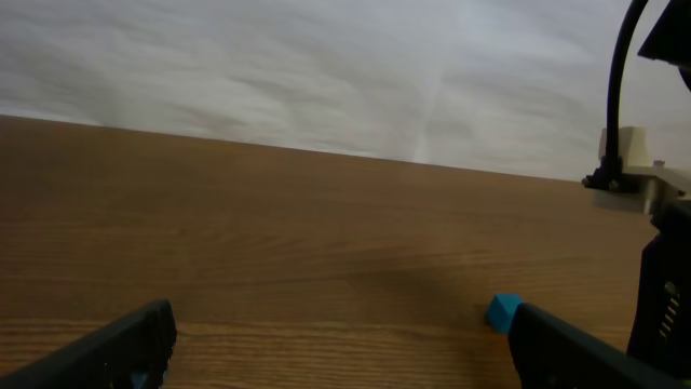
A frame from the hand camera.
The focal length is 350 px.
### Work out how far left or right the blue cube at <504, 304> is from the claw. A rough figure will do.
Right 15 centimeters.

